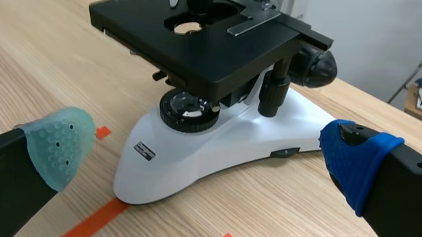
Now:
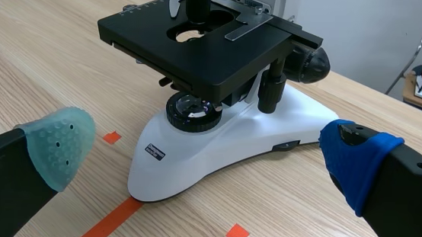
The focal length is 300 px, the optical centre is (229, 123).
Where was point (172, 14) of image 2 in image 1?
[172, 4]
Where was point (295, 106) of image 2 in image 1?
[297, 111]
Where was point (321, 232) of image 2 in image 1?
out of view
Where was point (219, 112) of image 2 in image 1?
[216, 112]
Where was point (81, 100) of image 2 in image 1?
[72, 92]
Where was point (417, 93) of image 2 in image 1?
[419, 105]
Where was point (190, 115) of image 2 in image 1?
[184, 114]
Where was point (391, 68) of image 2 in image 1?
[393, 78]
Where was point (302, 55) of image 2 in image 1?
[309, 57]
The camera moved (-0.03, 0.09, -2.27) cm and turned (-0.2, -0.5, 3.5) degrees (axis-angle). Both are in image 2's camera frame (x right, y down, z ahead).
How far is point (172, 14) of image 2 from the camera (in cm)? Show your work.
Same point in image 1: (172, 4)
Lens distortion: small
Without the rotation = (172, 4) rotated by (0.2, 0.5, -3.5) degrees = (167, 7)
Parallax in y = 7 − 14 = -7 px, too small to triangulate
Depth by eye ≈ 27.9 cm
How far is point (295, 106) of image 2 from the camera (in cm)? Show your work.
Same point in image 1: (297, 111)
Lens distortion: small
Without the rotation = (297, 111) rotated by (0.2, 0.5, -3.5) degrees = (299, 106)
Parallax in x = 299 − 295 = 4 px, too small to triangulate
Depth by eye ≈ 40.0 cm
